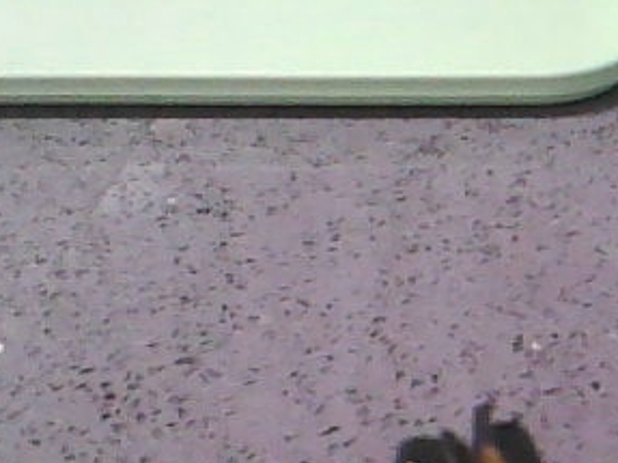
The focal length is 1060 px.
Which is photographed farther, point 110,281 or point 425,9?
point 425,9

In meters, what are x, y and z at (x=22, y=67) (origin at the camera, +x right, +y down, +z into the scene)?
(-0.091, -0.053, 0.360)

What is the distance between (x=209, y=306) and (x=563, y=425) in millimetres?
86

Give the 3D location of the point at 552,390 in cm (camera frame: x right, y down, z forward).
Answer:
(4.8, 3.2, 20.7)

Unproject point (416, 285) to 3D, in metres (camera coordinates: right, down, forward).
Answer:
(0.025, 0.012, 0.242)

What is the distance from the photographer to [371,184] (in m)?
0.282

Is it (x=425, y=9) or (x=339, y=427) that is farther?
(x=425, y=9)

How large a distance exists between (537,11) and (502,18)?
0.013m

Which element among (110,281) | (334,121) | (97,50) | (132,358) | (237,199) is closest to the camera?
(132,358)

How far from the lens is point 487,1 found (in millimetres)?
372

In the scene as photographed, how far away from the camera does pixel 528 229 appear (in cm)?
25.6

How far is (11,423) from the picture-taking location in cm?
22.0

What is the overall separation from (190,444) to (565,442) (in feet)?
0.234

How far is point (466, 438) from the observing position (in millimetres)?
200

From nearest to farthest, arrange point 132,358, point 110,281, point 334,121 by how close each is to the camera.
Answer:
point 132,358
point 110,281
point 334,121

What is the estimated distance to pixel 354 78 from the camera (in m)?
0.306

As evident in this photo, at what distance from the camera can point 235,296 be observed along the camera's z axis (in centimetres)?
24.7

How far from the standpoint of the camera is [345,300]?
241mm

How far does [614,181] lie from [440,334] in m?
0.076

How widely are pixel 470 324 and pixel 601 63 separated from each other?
0.107 metres

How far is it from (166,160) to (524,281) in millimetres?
114

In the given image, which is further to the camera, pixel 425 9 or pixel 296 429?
pixel 425 9

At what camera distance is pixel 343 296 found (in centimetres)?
24.2
